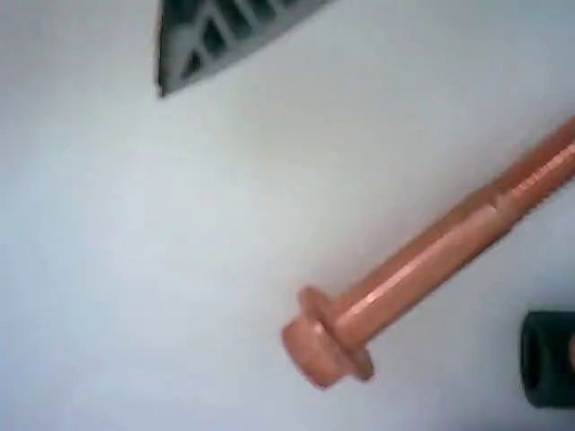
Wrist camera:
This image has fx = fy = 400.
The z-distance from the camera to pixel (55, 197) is 0.179 meters.
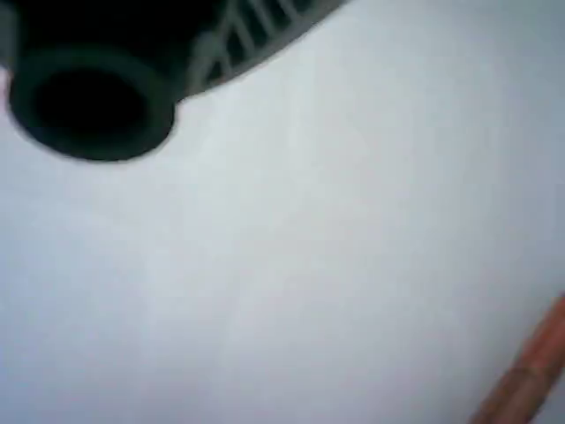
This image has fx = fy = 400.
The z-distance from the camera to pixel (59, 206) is 0.211 meters.
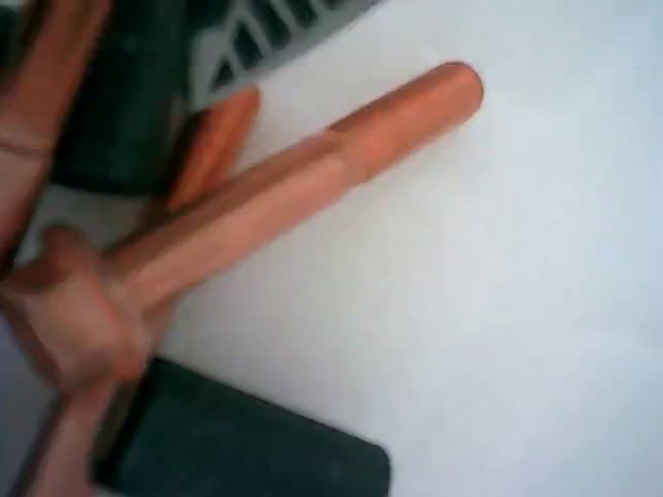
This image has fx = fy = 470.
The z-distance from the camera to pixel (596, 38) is 0.151 meters.
